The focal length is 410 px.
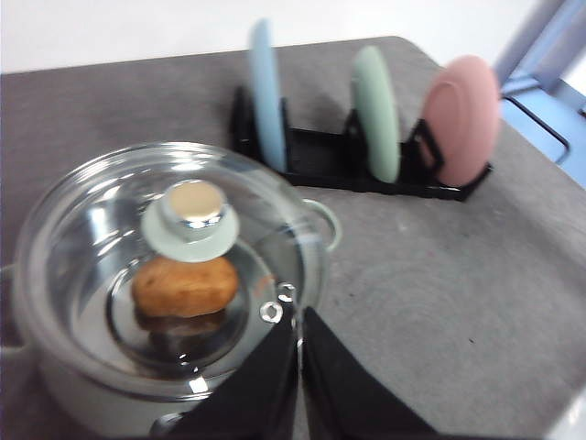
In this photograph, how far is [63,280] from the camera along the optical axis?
346 millimetres

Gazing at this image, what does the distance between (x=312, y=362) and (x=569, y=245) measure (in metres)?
0.791

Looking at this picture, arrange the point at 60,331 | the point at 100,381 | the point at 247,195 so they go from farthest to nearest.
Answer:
1. the point at 247,195
2. the point at 60,331
3. the point at 100,381

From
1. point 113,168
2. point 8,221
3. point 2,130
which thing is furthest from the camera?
point 2,130

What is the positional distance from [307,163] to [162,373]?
39.2 centimetres

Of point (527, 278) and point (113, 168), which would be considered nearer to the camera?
point (113, 168)

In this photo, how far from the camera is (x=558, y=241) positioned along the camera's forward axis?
2.406ft

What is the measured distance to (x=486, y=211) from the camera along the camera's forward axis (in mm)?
732

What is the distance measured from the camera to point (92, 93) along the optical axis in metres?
0.640

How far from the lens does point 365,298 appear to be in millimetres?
539

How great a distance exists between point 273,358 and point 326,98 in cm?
77.8

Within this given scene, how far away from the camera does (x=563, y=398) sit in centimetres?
52.5

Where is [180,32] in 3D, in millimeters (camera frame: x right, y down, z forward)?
(-219, -330, 740)

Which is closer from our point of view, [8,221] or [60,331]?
[60,331]

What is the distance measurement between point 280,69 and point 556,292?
636 mm

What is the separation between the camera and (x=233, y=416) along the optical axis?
7.2 cm

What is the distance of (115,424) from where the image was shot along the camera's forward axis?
31.0cm

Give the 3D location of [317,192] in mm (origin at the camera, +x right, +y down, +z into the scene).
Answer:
(19, -41, 642)

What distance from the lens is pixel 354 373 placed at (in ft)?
0.285

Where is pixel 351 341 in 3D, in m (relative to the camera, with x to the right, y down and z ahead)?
(0.055, 0.144, 0.493)

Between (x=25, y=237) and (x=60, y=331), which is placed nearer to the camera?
(x=60, y=331)

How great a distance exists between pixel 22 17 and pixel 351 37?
2.252 ft

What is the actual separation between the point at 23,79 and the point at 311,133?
1.451 feet
